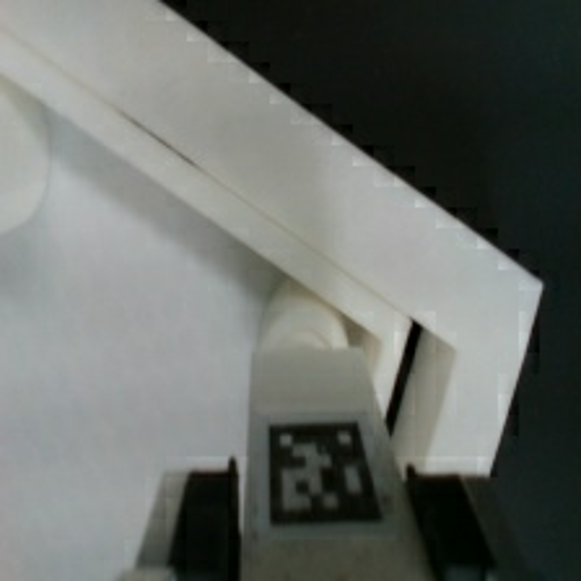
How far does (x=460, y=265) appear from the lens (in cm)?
12.4

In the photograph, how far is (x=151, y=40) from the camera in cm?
11.5

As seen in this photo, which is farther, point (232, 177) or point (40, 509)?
point (40, 509)

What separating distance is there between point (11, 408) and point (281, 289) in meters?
0.11

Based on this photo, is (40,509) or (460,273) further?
(40,509)

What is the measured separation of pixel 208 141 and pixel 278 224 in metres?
0.02

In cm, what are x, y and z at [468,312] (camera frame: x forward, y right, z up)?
(12.6, 5.3, -0.5)

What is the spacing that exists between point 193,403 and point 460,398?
94mm

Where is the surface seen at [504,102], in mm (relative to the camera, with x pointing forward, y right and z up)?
(143, 73, 36)

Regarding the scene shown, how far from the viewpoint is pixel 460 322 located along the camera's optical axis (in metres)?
0.13

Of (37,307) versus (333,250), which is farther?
(37,307)

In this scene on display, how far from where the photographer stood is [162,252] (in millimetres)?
147

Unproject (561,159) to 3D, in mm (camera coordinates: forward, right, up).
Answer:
(146, 95, 25)

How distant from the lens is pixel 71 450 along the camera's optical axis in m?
0.16

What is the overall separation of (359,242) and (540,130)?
0.07 m

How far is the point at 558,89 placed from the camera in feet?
0.47

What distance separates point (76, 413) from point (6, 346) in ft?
0.10

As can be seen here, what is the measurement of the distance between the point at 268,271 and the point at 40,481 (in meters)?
0.10

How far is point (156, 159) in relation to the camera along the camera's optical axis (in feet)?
0.39

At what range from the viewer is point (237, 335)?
151 mm

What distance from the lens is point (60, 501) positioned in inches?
6.35
